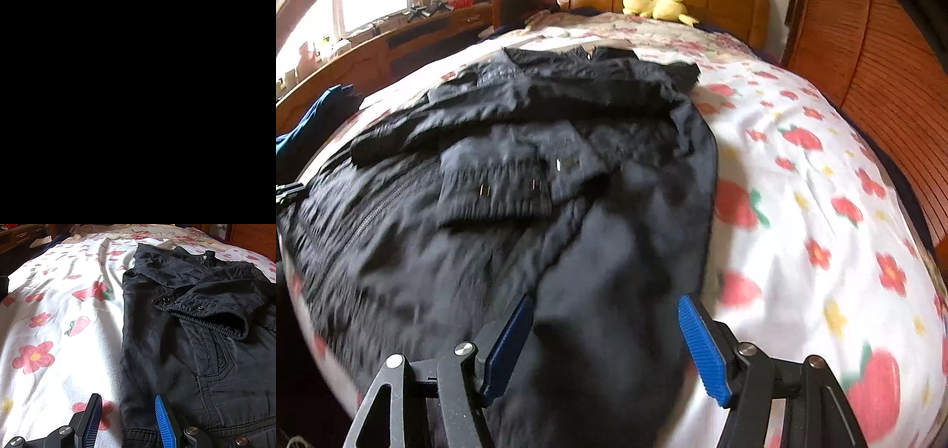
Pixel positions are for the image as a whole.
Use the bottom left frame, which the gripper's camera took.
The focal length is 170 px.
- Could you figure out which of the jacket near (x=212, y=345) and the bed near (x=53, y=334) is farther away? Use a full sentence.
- Of the jacket near (x=212, y=345) and the bed near (x=53, y=334), the camera is farther from the bed.
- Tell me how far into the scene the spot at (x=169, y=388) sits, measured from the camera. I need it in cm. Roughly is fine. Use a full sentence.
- The picture puts the spot at (x=169, y=388) at a depth of 13 centimeters.
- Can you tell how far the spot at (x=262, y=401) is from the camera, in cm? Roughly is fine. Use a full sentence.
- The camera is separated from the spot at (x=262, y=401) by 12 centimeters.
